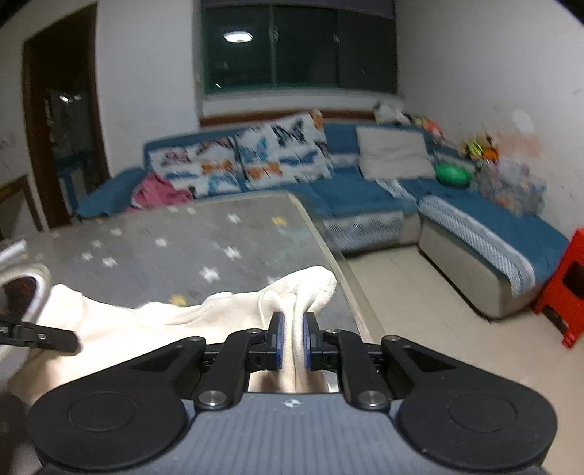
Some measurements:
(1) Can you measure pixel (498,355) to the blurred sofa at (365,189) (meters)?
Solution: Looks like 1.18 m.
(2) Tell me if the blurred sofa at (365,189) is nearer to the camera than 0.9 m.
Solution: No.
(3) Which would the camera see as farther away: pixel (498,355) or the toys at (482,147)?
Solution: I'd go with the toys at (482,147).
(4) What distance separates pixel (74,136) from the camera (meters)?
Solution: I'd say 2.63 m.
(5) Between pixel (483,125) and pixel (174,247), which is further from where the shot was taken?
Solution: Pixel (483,125) is farther.
(6) What's the depth to pixel (467,65) (meters)?
Solution: About 1.41 m from the camera.
(7) Depth estimate for pixel (215,150), please. Measure in meters.
Solution: Approximately 1.64 m.
(8) Range to pixel (385,451) (meters)?
Solution: 0.04 m from the camera.
